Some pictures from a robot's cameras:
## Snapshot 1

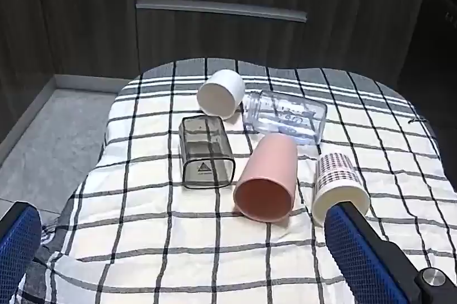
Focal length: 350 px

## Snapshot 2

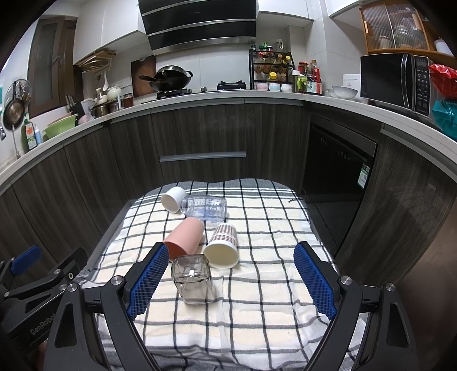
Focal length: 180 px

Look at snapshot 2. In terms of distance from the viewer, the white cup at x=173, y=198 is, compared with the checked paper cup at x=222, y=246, farther.
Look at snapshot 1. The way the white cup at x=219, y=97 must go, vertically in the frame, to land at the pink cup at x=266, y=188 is down.
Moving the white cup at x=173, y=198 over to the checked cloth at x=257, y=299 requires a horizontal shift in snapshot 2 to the right.
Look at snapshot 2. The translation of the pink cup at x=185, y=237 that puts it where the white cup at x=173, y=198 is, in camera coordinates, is 7.1 centimetres to the left, 7.9 centimetres up and 13.6 centimetres forward.
